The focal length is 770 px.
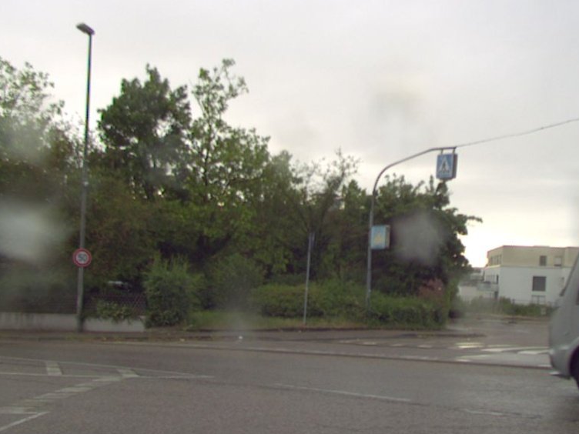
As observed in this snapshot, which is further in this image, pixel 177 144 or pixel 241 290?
pixel 177 144

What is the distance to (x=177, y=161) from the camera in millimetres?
32809

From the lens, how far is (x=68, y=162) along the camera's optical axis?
29973 millimetres

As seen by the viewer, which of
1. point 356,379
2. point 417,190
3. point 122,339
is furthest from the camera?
point 417,190

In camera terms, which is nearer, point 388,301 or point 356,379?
point 356,379

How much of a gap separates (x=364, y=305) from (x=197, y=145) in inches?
453

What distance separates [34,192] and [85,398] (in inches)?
793

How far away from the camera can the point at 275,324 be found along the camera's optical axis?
84.7 feet

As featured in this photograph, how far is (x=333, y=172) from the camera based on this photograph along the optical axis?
30.5 metres

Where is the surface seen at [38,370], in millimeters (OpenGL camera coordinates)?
(-4992, -2980, -15293)

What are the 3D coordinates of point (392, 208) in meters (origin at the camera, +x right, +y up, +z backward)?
(4.39, 0.37, -32.76)

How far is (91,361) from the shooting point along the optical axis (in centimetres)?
1687

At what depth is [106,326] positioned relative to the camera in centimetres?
2656

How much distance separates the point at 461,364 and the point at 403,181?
20.8m

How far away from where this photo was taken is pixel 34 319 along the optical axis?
29470mm

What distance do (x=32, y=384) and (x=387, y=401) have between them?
613cm

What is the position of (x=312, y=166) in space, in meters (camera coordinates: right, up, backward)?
(0.98, 2.02, -32.22)

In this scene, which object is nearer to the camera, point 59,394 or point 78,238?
point 59,394

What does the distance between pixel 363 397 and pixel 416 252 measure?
2228 cm

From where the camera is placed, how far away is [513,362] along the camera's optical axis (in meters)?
13.7

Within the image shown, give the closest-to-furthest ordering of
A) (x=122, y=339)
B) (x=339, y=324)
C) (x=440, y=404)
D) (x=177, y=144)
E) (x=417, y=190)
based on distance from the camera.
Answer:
(x=440, y=404), (x=122, y=339), (x=339, y=324), (x=177, y=144), (x=417, y=190)

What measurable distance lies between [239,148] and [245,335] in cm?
1190

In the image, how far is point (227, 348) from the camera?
755 inches
